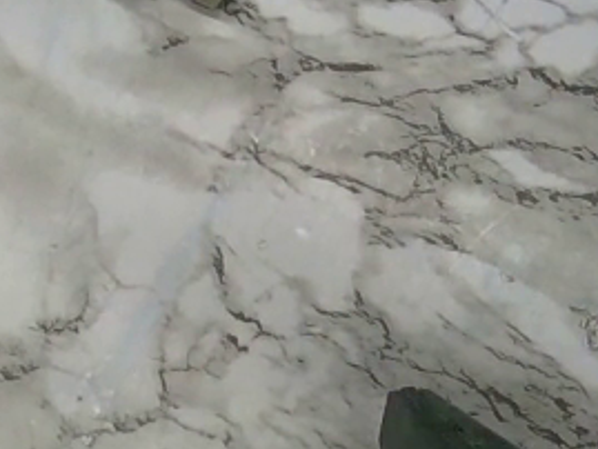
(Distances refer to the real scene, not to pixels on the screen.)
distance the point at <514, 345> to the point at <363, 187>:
0.051 m
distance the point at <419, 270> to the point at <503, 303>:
0.021 m
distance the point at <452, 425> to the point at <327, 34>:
0.130 m
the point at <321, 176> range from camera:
0.220 m
